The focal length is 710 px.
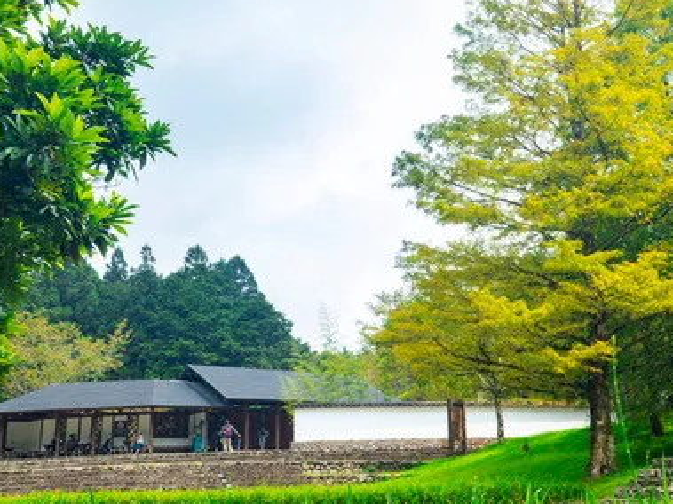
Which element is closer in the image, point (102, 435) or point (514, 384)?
point (514, 384)

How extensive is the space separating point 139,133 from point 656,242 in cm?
1090

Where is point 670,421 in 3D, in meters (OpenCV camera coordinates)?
(9.91, 5.03, 20.41)

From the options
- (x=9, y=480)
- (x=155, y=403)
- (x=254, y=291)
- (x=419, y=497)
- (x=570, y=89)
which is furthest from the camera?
(x=254, y=291)

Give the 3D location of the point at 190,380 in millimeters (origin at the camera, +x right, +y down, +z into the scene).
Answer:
(-7281, 6479, 35965)

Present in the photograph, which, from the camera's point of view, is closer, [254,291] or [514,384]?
[514,384]

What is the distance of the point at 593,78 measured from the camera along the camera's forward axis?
39.7 feet

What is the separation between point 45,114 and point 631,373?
1261 centimetres

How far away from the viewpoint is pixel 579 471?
47.9 ft

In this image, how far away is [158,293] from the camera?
5594cm

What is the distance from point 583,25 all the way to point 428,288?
6.32 m

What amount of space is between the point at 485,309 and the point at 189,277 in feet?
161

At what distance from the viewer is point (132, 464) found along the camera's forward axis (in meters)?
23.5

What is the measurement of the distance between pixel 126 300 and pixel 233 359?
34.5 ft

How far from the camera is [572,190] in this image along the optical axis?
12141 mm

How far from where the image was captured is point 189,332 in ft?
172

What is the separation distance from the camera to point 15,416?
31.2 metres

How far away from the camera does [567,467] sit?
15.1 m

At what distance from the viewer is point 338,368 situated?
30832 mm

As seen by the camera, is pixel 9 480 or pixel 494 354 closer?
pixel 494 354

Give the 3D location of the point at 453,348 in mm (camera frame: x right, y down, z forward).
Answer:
(2260, 1863, 13482)

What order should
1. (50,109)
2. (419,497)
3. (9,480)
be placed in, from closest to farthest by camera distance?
(50,109) < (419,497) < (9,480)

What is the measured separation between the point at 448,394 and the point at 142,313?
3899 centimetres
